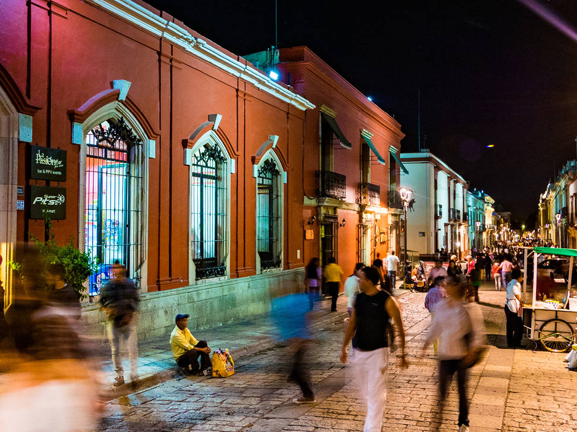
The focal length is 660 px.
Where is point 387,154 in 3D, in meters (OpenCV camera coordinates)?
(5.07, -3.17, 33.92)

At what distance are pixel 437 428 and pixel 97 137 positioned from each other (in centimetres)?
830

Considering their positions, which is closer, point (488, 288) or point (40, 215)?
point (40, 215)

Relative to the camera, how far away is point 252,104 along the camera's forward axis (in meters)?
18.3

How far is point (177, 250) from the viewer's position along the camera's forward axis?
47.2ft

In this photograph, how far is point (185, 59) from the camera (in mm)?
14746

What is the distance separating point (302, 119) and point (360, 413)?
15482 mm

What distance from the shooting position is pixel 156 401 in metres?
8.17

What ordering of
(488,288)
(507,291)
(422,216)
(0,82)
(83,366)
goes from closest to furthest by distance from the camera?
(83,366), (0,82), (507,291), (488,288), (422,216)

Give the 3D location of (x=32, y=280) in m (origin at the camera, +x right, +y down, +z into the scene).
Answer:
(-1.49, 0.37, 3.87)

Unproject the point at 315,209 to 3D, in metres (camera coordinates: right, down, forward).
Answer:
(0.95, -0.25, 23.03)

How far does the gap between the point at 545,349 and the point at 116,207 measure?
8.53 m

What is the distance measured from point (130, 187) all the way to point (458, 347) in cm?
828

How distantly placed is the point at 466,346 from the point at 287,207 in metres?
14.0

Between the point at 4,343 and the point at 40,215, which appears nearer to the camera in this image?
the point at 4,343

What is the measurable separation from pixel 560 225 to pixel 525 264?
50.1 metres

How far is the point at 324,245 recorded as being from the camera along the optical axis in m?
24.0

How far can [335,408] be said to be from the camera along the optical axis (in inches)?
303

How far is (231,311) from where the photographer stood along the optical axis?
16273 millimetres

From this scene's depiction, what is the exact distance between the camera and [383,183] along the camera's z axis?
33.2 metres

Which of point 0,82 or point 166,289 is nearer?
point 0,82

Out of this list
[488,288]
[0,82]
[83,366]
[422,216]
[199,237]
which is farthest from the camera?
[422,216]

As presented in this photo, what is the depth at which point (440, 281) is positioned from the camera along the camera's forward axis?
11401mm
